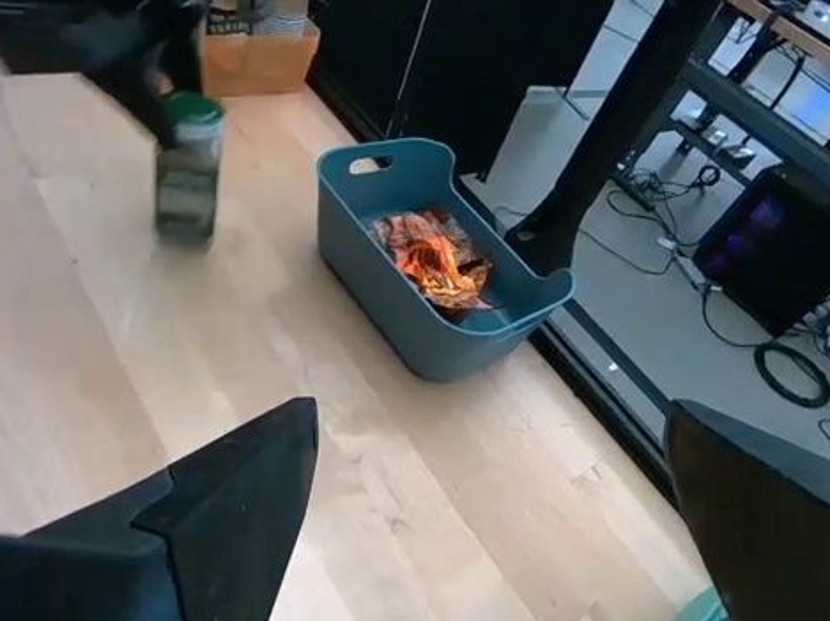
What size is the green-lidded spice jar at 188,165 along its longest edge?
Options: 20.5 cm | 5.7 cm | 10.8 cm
10.8 cm
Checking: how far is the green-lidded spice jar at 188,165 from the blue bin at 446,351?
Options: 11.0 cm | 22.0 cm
22.0 cm
